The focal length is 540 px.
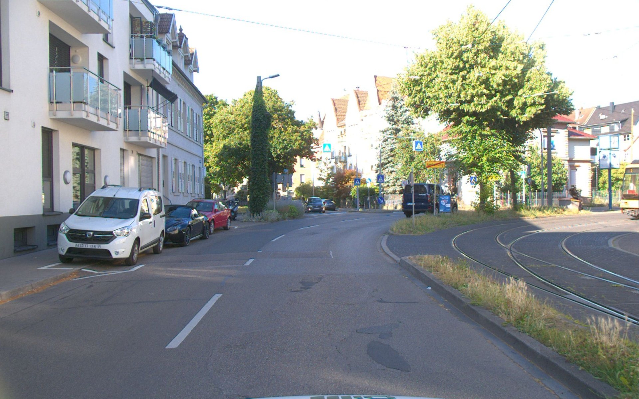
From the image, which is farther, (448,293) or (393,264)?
(393,264)

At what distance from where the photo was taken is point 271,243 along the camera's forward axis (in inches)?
712

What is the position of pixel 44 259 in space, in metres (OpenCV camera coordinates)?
(-7.80, 1.69, 14.94)

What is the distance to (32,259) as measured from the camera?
14350 mm

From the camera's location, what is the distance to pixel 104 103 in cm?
1709

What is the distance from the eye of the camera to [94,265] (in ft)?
43.1

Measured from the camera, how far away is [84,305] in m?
8.76

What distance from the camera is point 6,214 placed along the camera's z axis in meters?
13.1

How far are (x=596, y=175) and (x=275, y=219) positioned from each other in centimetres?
4640

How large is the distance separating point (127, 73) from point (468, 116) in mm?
18407

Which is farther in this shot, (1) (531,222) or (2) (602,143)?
(2) (602,143)

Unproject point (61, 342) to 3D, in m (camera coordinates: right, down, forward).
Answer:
(-3.16, 1.68, 6.45)

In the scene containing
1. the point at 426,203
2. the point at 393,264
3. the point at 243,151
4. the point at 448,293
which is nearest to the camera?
the point at 448,293

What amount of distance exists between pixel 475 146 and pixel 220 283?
79.0 ft

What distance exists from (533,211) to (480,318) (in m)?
29.0

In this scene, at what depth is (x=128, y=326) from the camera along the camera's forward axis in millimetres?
7031

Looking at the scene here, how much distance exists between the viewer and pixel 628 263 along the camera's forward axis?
1116cm

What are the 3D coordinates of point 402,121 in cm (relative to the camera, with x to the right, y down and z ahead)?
(929, -847, 6389)

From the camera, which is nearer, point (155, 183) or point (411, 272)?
point (411, 272)

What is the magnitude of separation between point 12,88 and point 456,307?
39.7ft

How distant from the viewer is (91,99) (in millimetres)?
15958

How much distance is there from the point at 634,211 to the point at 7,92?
100 ft

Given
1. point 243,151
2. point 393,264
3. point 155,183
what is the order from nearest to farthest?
point 393,264, point 155,183, point 243,151
